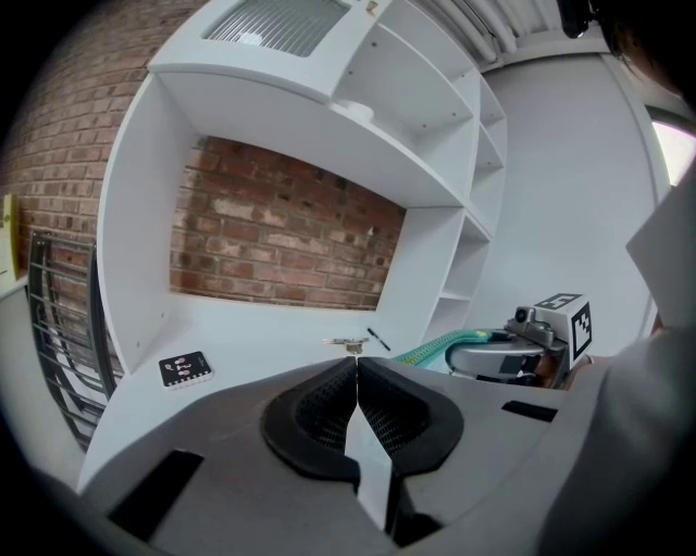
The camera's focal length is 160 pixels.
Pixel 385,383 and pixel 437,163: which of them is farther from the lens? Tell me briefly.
That would be pixel 437,163.
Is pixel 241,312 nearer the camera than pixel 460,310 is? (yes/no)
Yes.
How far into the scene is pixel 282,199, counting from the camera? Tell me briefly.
Estimated at 45.3 cm.
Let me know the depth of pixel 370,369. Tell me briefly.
About 9.4 cm from the camera.
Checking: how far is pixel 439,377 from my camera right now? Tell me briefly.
That's 6.7 cm.
